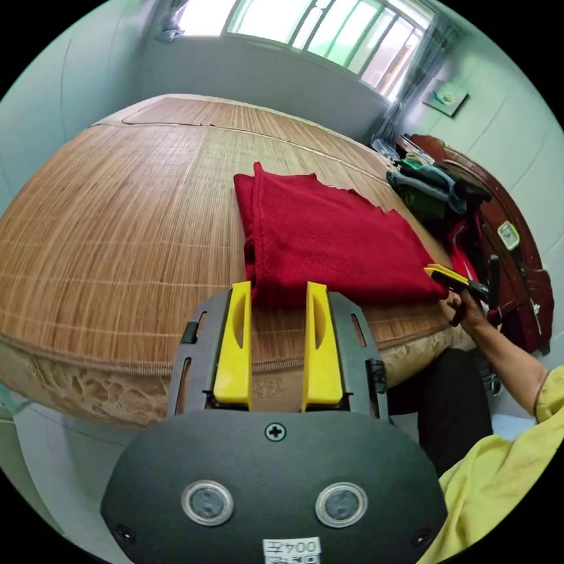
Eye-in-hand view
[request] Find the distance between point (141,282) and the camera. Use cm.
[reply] 19.7
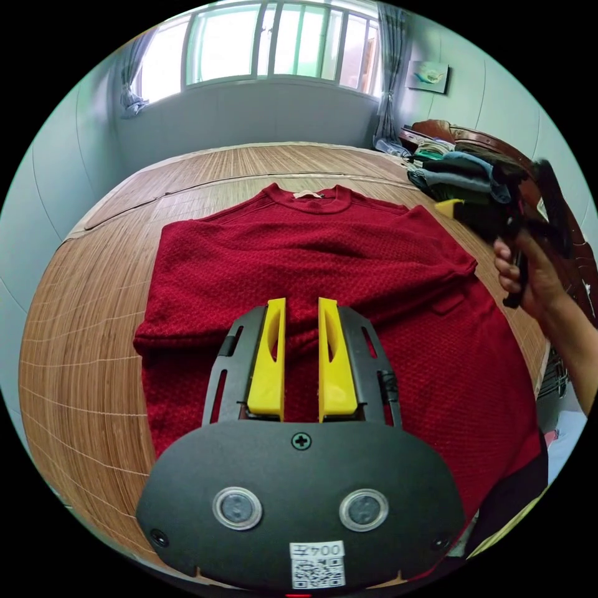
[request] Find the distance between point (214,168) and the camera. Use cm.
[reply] 48.6
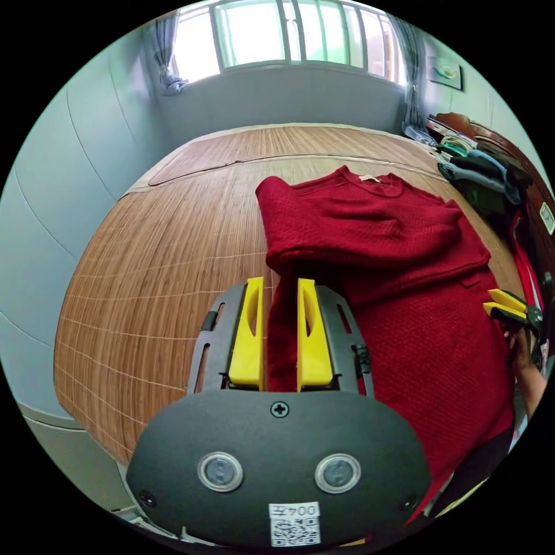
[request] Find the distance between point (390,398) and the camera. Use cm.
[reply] 13.0
